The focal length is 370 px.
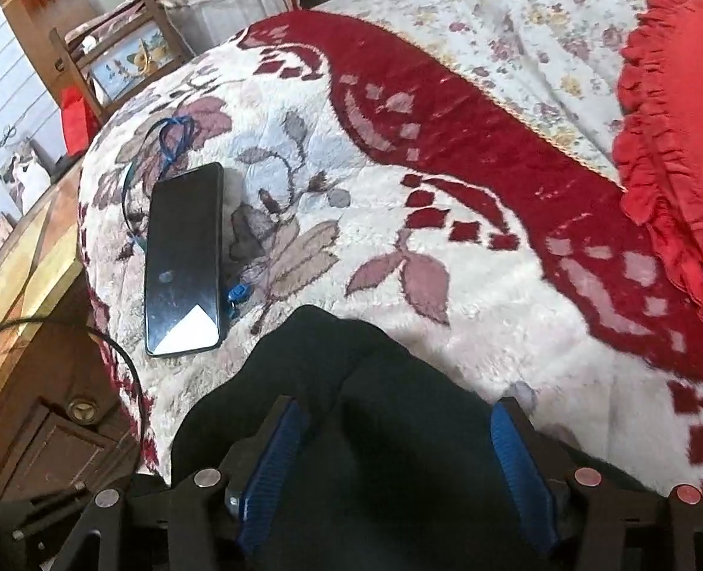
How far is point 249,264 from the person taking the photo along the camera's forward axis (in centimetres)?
29.6

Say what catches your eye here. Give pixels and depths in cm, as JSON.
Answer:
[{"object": "black phone", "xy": [186, 258], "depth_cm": 27.7}]

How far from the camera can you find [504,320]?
0.604ft

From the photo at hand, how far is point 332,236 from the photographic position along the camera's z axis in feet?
0.913

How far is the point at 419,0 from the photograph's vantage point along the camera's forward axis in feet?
1.419

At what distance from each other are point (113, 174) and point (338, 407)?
361 mm

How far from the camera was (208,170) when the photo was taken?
0.297 meters

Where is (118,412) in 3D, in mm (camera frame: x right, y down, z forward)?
(-480, 243, 603)

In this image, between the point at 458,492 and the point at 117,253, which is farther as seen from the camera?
the point at 117,253

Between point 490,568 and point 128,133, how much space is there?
1.663 ft

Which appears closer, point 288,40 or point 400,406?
point 400,406

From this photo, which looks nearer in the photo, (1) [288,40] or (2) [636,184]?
(2) [636,184]

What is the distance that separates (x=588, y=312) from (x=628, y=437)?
7.2 centimetres

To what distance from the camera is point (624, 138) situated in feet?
0.763

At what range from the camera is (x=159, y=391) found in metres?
0.252

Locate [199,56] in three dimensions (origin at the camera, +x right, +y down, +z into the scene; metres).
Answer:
(-0.255, -0.374, 0.478)

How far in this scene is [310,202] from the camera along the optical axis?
0.318m

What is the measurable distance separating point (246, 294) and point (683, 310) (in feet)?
0.982
